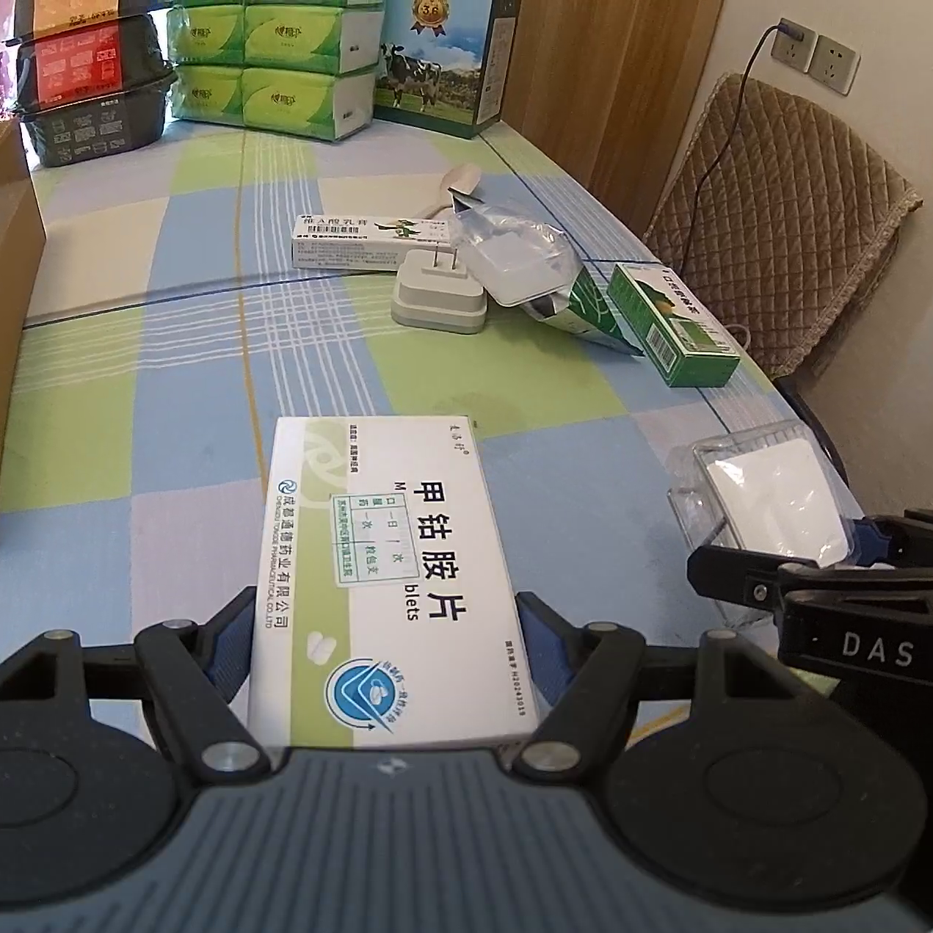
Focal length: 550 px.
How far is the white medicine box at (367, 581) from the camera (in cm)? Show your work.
Physical size ≈ 6.6 cm
Endpoints: (258, 583), (509, 580)
Size in pixels = √((509 − 258)² + (583 − 580)²) = 251 px
Depth = focal length × physical size / size in pixels = 550 × 6.6 / 251 = 14.5 cm
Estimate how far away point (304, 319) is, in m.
0.348
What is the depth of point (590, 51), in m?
0.649
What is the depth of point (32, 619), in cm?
20.7
